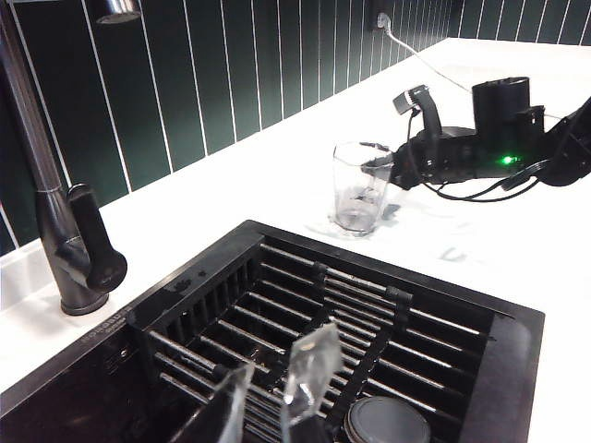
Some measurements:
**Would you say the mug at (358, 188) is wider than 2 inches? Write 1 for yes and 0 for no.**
1

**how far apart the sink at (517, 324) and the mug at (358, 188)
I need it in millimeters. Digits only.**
237

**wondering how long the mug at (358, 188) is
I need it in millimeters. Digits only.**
124

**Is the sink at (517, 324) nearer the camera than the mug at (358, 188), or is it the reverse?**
sink

